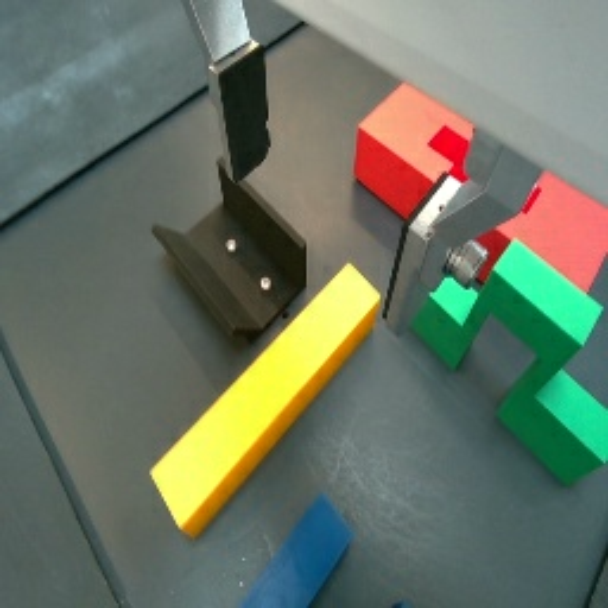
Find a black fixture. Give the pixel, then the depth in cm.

(233, 262), 36.4 cm

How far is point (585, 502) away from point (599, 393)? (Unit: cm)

7.8

